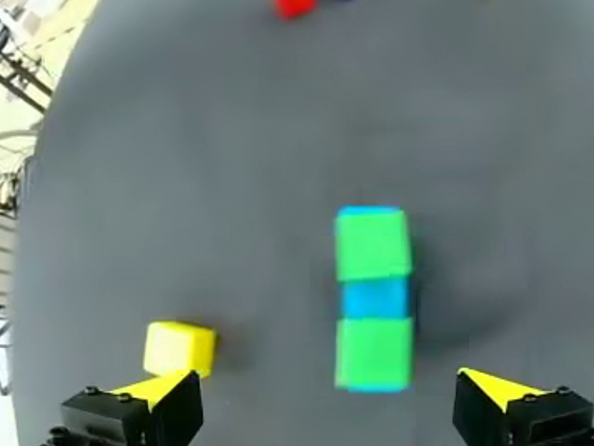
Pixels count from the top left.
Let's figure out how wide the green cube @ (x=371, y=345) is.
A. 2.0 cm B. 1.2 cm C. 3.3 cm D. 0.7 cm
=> C. 3.3 cm
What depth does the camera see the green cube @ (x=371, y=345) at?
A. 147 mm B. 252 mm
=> A. 147 mm
